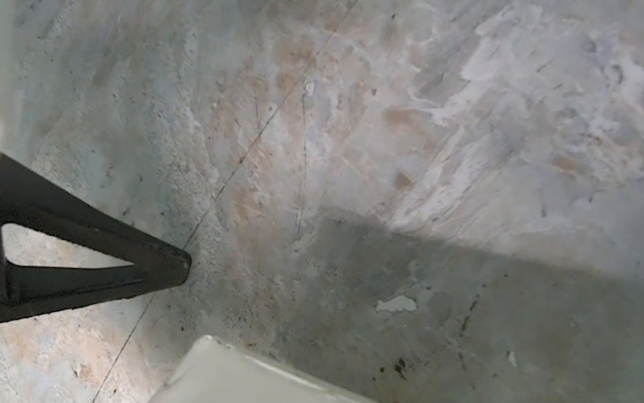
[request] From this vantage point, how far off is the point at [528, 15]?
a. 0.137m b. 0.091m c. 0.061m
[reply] a
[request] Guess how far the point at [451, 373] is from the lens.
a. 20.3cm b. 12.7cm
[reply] b
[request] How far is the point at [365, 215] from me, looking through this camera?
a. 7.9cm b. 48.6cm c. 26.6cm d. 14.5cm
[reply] d
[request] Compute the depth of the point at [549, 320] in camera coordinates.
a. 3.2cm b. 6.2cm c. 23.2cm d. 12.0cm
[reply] d
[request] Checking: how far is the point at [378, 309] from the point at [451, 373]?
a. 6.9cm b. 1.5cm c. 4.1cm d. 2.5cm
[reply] d
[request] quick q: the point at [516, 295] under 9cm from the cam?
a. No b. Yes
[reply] a
